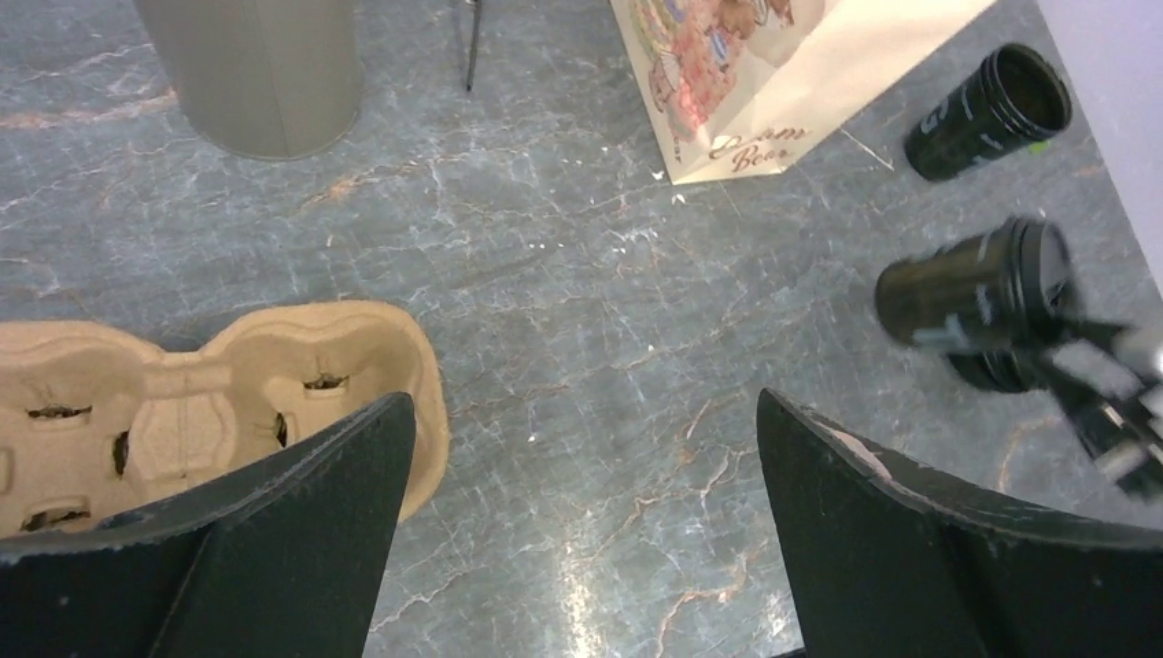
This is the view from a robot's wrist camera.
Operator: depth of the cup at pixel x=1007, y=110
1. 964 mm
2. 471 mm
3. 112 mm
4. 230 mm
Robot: 2
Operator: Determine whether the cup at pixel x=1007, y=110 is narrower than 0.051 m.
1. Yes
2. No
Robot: 2
